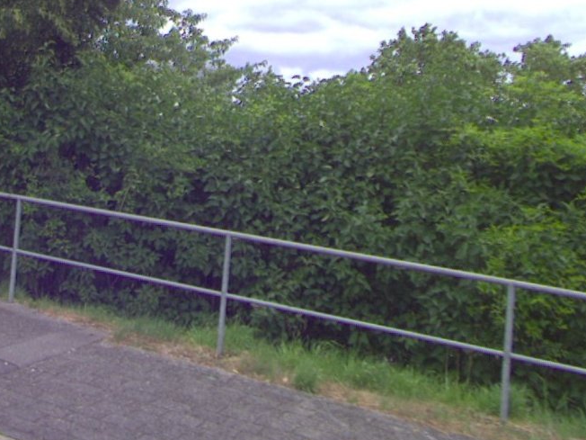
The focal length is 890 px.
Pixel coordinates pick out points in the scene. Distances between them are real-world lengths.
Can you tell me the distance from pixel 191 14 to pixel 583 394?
1266cm

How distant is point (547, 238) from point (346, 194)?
1.95 meters

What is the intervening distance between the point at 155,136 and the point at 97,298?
167 centimetres

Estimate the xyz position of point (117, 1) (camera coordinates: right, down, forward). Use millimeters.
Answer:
(-1892, -2286, 9393)

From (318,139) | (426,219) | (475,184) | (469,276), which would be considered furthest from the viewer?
(318,139)

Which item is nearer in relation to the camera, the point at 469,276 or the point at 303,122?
the point at 469,276

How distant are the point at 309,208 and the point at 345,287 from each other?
876 mm

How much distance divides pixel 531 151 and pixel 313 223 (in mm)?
2240

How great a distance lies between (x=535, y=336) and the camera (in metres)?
7.73

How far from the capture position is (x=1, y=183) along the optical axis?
335 inches

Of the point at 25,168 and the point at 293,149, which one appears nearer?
the point at 25,168

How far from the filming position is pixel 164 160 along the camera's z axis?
339 inches

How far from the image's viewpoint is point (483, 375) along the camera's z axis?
8.20 metres

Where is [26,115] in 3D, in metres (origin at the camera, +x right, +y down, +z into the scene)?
(-2.84, -1.07, 9.15)

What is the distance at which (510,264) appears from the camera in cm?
766

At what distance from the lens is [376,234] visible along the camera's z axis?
8.57 metres

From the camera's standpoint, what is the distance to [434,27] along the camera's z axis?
2095 inches

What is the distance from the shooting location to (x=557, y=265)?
7.70 m

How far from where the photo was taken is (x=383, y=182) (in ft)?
29.9

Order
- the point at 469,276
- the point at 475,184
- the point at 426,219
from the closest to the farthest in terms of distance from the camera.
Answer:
1. the point at 469,276
2. the point at 426,219
3. the point at 475,184

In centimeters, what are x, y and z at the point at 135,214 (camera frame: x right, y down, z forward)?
(-155, -4, 864)

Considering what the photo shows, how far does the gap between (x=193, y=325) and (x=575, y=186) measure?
12.4 ft

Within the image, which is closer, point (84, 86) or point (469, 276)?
point (469, 276)
